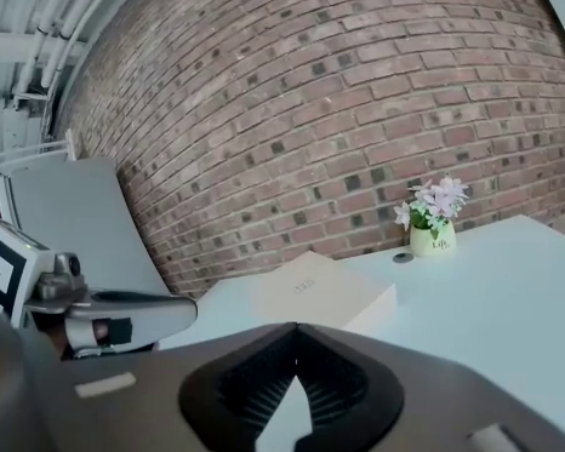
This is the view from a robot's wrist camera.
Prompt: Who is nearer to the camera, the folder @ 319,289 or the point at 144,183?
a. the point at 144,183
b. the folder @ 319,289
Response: b

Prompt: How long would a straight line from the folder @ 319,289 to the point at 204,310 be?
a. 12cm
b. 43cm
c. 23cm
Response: b

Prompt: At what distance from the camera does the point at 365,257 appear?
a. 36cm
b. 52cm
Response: b

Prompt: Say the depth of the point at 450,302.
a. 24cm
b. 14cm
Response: a

